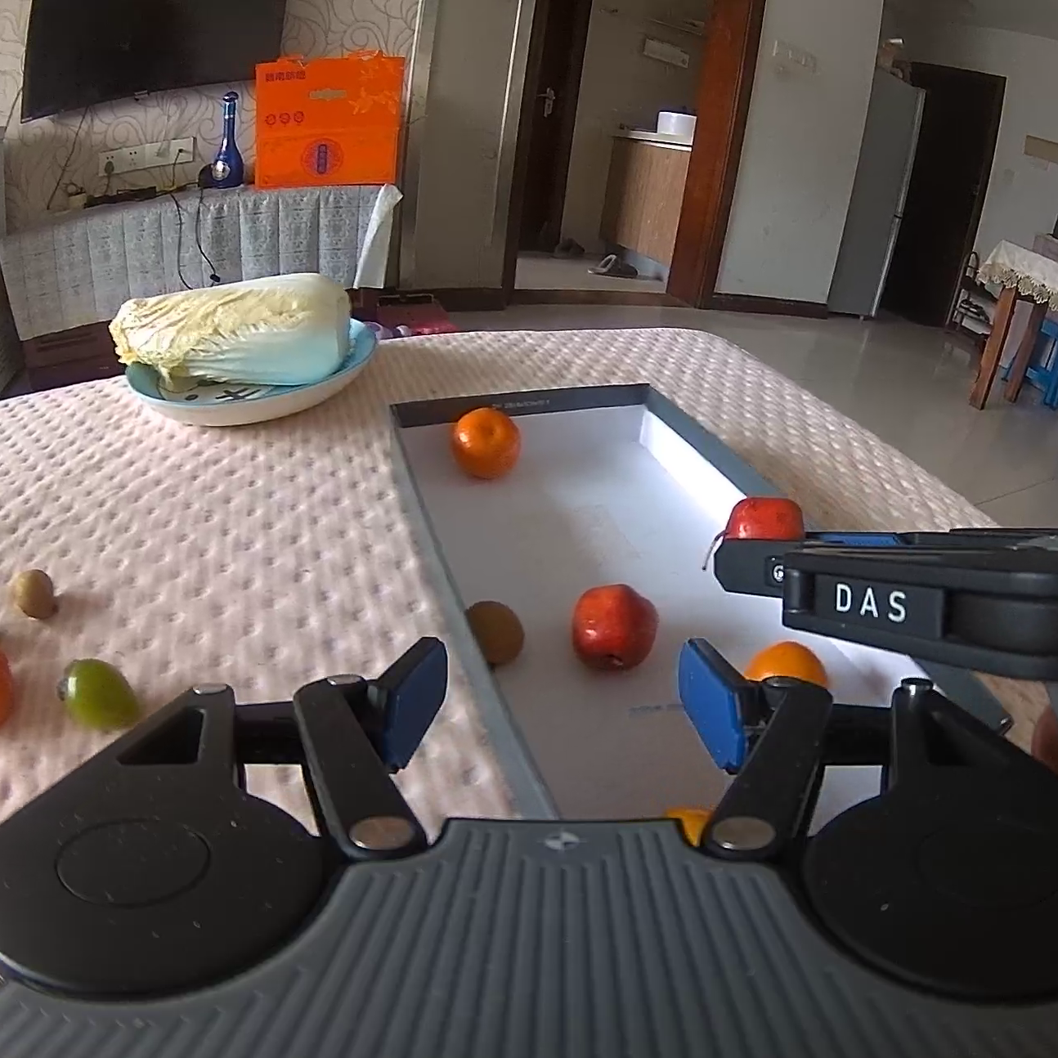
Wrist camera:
[request] Which of the orange at column 486, row 437 or the brown kiwi at column 499, row 632 sits with a smaller gap to the image's lower border?
[reply] the brown kiwi
[request] In which direction, left or right, would the quilted pink cover at column 249, row 558 travel across the frame if it were brought toward the middle?
[reply] right
